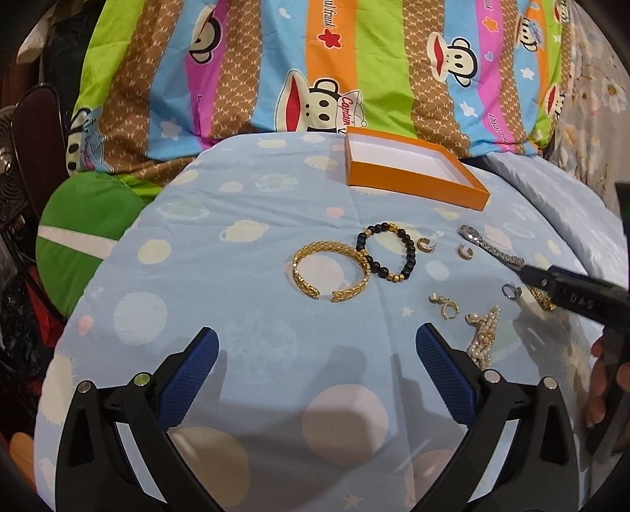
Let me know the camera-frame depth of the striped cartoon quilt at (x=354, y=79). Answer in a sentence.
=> Looking through the camera, the striped cartoon quilt at (x=354, y=79) is about 0.475 metres away.
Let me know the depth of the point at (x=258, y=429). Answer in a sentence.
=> Looking through the camera, the point at (x=258, y=429) is about 0.101 metres away.
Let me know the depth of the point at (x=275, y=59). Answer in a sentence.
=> Looking through the camera, the point at (x=275, y=59) is about 0.429 metres away.
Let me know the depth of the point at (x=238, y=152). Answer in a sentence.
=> Looking through the camera, the point at (x=238, y=152) is about 0.360 metres away.
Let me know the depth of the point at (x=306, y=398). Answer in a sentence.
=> Looking through the camera, the point at (x=306, y=398) is about 0.117 metres away.
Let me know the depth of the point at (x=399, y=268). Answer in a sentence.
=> Looking through the camera, the point at (x=399, y=268) is about 0.195 metres away.
